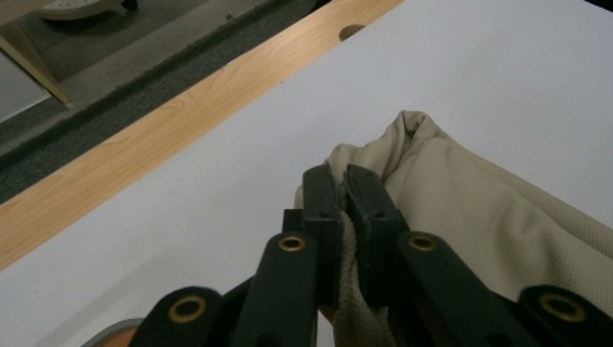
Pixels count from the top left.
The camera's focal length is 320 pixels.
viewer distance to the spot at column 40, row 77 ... 110.4 cm
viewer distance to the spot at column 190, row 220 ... 32.0 cm
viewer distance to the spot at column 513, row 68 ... 39.2 cm
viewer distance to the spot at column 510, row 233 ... 11.9 cm
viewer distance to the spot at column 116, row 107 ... 121.6 cm
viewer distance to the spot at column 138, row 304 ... 28.5 cm
